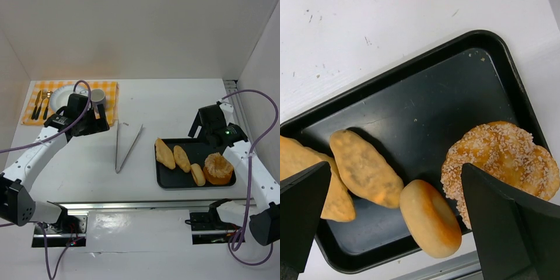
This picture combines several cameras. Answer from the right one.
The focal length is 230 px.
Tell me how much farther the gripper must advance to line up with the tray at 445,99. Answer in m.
That'd be 0.160 m.
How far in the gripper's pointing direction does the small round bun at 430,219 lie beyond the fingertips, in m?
0.016 m ahead.
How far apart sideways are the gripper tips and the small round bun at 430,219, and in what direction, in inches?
1.4 in to the right, approximately.
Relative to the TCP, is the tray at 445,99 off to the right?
yes
